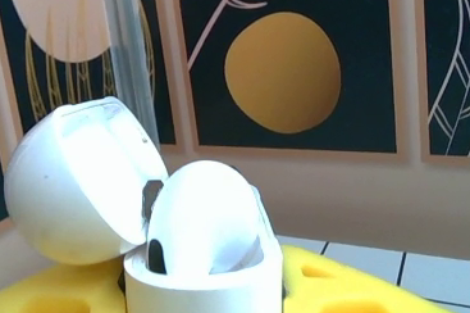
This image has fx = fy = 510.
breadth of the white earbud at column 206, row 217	1.5 centimetres
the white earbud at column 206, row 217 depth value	6.5 centimetres
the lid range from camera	6.4 centimetres
